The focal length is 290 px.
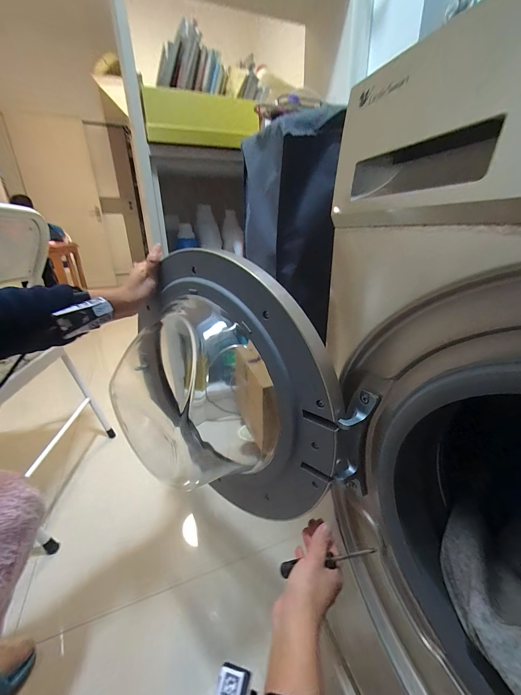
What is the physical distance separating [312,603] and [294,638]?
0.111ft

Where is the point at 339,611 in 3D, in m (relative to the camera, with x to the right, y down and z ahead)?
(0.146, 0.495, 0.524)

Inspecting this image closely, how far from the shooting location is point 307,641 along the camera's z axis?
27.2cm

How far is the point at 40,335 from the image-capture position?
348 mm

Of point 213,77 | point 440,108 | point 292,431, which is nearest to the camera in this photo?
point 440,108

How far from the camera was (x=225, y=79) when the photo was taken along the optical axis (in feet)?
2.541

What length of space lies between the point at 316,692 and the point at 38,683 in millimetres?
546

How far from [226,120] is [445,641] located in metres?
0.978

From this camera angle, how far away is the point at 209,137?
0.715 m

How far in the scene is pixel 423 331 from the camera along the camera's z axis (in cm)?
25.8

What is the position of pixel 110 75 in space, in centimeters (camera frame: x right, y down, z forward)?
(-95.7, -172.3, 185.6)

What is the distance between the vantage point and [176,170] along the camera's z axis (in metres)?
0.785

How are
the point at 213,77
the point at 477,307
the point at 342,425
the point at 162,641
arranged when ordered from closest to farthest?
the point at 477,307
the point at 342,425
the point at 162,641
the point at 213,77

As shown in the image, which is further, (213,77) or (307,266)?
(213,77)

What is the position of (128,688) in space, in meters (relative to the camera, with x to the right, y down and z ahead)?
(-0.227, 0.588, 0.472)

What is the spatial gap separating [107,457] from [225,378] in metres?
0.488

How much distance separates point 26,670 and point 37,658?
16mm

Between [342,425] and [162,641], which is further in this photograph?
[162,641]

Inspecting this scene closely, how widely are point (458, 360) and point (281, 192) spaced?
52.3cm

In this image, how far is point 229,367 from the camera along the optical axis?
3.503 ft

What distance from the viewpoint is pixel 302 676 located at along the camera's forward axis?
0.829 ft

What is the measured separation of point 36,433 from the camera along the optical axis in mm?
1018
